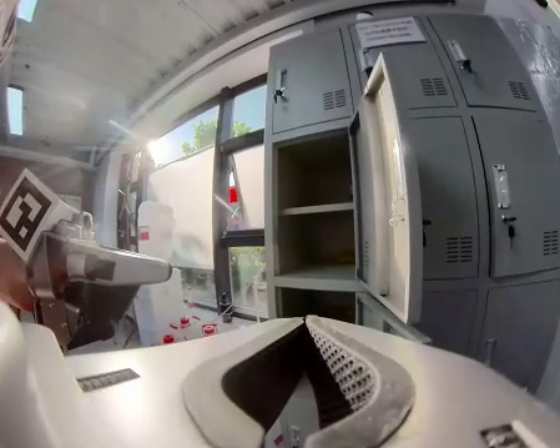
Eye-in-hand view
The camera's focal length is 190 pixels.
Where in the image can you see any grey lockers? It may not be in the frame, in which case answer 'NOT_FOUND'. (464, 166)
